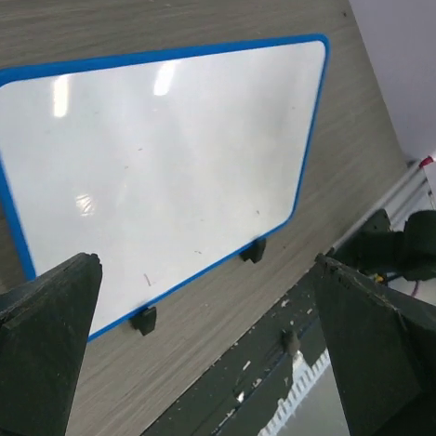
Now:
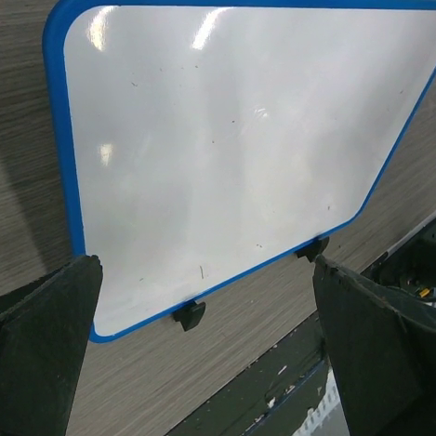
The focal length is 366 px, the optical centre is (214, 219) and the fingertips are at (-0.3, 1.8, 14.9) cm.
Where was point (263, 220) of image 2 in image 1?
[197, 230]
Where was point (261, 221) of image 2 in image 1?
[193, 231]
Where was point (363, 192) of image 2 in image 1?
[289, 196]
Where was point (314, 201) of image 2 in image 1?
[242, 209]
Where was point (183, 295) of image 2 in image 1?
[136, 302]
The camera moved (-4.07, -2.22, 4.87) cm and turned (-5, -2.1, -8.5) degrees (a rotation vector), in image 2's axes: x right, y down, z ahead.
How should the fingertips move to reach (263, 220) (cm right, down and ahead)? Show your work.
Match in image 1: (197, 230)
Lens distortion: small
With the camera's turn undone = (197, 230) rotated by (5, 2.1, 8.5) degrees = (211, 197)
Disparity in x = 211 − 263 = -52 px
Pixels from centre = 211 − 214 = -3 px
Depth = (focal length × move right − pixels from centre × move ahead) / disparity = (366 × (-4.07) − (-3) × 4.87) / (-52) = (-1489.62 − (-14.61)) / (-52) = -1475.01 / (-52) = 28.4 cm
Right of the camera = (x − centre x) × depth / focal length = (263 − 214) × 28.4 / 366 = 3.8 cm
Down from the camera = (y − centre y) × depth / focal length = (220 − 219) × 28.4 / 366 = 0.1 cm
Offset = (right, down, depth) − fingertips = (3.8, 0.1, 28.4) − (-0.3, 1.8, 14.9) = (4.1, -1.7, 13.5) cm
Between the fingers? no
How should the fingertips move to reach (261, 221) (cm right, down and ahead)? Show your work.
Match in image 1: (193, 231)
Lens distortion: small
With the camera's turn undone = (193, 231) rotated by (5, 2.1, 8.5) degrees = (207, 197)
Disparity in x = 207 − 261 = -54 px
Pixels from centre = 207 − 214 = -7 px
Depth = (focal length × move right − pixels from centre × move ahead) / disparity = (366 × (-4.07) − (-7) × 4.87) / (-54) = (-1489.62 − (-34.09)) / (-54) = -1455.53 / (-54) = 27.0 cm
Right of the camera = (x − centre x) × depth / focal length = (261 − 214) × 27.0 / 366 = 3.5 cm
Down from the camera = (y − centre y) × depth / focal length = (221 − 219) × 27.0 / 366 = 0.1 cm
Offset = (right, down, depth) − fingertips = (3.5, 0.1, 27.0) − (-0.3, 1.8, 14.9) = (3.8, -1.7, 12.1) cm
Between the fingers? no
